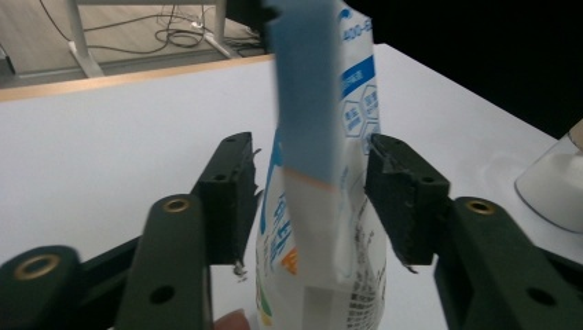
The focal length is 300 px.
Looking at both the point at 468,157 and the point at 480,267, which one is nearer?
the point at 480,267

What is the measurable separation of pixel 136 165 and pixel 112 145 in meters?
0.03

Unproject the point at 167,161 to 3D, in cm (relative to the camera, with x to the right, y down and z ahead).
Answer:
(-10.0, -0.2, 24.3)

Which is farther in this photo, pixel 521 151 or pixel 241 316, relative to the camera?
pixel 521 151

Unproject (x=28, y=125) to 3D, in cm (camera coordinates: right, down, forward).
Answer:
(-20.8, -3.1, 23.5)

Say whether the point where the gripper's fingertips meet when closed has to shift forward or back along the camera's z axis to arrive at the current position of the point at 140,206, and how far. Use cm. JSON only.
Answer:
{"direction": "forward", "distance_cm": 9.4}

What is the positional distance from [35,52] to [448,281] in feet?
6.10

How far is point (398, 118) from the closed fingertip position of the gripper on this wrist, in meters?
0.32

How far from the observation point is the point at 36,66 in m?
1.29

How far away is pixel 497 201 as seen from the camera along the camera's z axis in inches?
12.33

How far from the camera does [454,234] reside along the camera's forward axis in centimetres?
6.9

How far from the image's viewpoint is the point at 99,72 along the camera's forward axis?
4.441ft

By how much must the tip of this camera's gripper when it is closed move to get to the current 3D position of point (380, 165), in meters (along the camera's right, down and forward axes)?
(0.018, -0.006, -0.019)

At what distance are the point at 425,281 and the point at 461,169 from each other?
173mm

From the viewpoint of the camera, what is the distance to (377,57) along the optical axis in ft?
1.78

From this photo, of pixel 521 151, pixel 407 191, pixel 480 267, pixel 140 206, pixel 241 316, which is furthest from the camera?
pixel 521 151

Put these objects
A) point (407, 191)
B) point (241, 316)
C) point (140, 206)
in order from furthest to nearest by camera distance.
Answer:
1. point (140, 206)
2. point (241, 316)
3. point (407, 191)

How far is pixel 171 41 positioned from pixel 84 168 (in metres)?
1.82

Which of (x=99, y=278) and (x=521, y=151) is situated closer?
(x=99, y=278)

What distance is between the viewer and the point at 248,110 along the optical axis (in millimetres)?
324

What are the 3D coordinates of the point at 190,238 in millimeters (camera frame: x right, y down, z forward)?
(-21, 16, 64)

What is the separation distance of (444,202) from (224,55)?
1904 mm

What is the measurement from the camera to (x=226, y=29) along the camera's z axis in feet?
6.70

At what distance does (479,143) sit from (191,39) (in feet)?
6.13

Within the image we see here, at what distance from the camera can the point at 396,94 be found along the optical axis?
1.463 ft

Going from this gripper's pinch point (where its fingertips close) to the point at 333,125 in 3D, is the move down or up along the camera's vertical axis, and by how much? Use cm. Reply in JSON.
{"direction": "up", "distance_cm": 1.7}

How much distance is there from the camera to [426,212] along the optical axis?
0.08m
